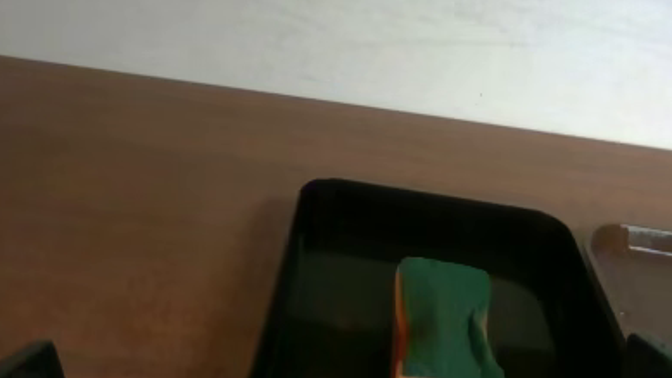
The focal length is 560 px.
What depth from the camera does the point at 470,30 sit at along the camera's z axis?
587 mm

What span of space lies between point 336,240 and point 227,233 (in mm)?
78

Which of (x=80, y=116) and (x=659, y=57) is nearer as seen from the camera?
(x=80, y=116)

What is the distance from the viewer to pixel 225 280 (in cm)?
36.3

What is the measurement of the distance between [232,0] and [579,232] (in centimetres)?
41.3

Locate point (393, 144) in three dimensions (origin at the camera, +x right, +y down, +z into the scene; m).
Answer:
(0.057, -0.045, 0.559)

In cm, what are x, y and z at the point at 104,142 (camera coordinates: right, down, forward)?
(-20.2, -4.1, 49.3)

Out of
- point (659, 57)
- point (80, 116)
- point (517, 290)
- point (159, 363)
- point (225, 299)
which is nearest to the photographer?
point (159, 363)

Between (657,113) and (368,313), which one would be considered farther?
(657,113)

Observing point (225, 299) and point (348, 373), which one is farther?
point (225, 299)

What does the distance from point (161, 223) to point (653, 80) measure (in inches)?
20.81

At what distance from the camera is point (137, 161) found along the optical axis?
1.556ft

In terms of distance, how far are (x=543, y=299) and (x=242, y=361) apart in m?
0.205

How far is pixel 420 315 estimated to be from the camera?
0.313 m

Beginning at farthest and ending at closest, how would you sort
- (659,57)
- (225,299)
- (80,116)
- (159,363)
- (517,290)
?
1. (659,57)
2. (80,116)
3. (517,290)
4. (225,299)
5. (159,363)

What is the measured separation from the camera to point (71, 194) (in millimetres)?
422

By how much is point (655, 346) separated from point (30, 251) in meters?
0.371

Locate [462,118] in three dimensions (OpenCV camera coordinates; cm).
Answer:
(14.4, -8.1, 63.8)

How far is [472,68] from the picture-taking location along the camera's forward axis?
60.9cm

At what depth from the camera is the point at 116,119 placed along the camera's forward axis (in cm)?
53.4

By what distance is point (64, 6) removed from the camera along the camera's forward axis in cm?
61.0

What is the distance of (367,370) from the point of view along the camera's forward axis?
31.2cm

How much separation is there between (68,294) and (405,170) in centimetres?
30.0
